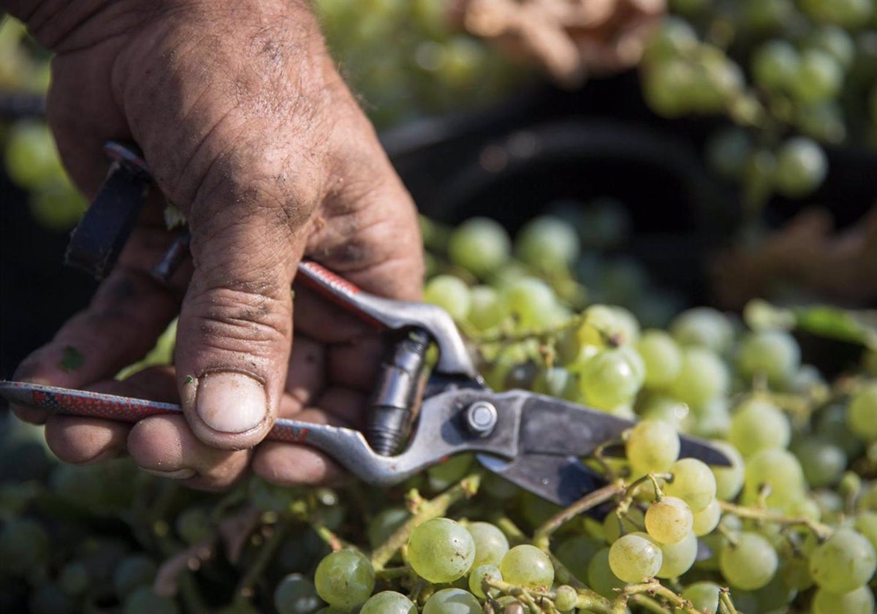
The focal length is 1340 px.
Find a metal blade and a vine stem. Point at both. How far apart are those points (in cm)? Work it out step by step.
Metal blade: at (549, 477), depth ~ 35.2 cm
Vine stem: at (425, 514), depth ~ 34.7 cm
Offset in the image plane ~ 3.4 cm
Depth offset = 35.2 - 34.7 = 0.5 cm
Straight-line distance = sqrt(offset in the image plane**2 + depth offset**2) = sqrt(3.4**2 + 0.5**2) = 3.4 cm
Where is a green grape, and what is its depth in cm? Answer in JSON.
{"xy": [441, 550], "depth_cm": 32.3}
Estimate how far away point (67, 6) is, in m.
0.370
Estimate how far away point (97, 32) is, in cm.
36.6
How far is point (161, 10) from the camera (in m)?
0.350
